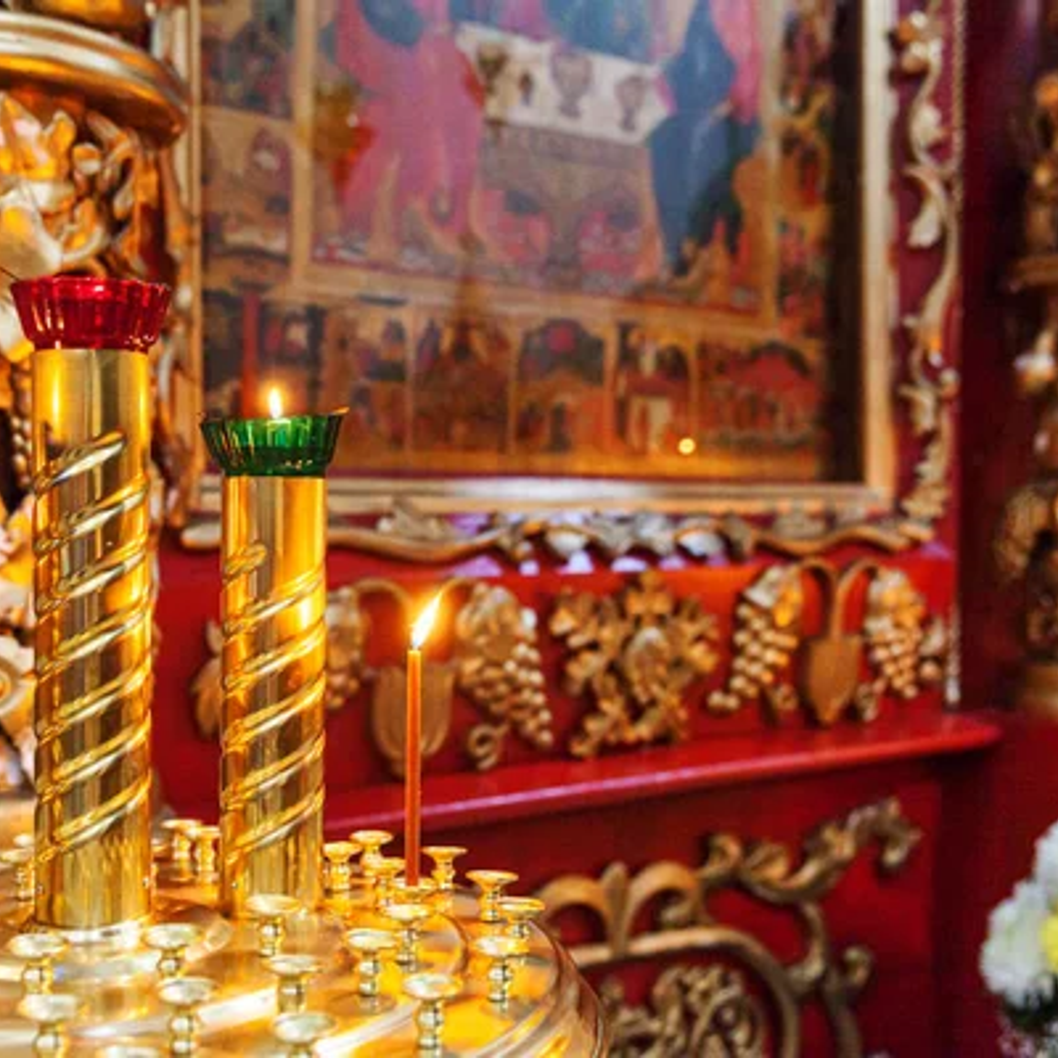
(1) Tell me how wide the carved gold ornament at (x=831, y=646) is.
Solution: 202mm
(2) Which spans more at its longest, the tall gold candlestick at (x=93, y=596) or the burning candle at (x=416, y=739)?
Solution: The tall gold candlestick
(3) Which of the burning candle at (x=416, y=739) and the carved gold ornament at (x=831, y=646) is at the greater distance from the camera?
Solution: The carved gold ornament
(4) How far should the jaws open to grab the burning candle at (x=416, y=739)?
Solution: 6mm
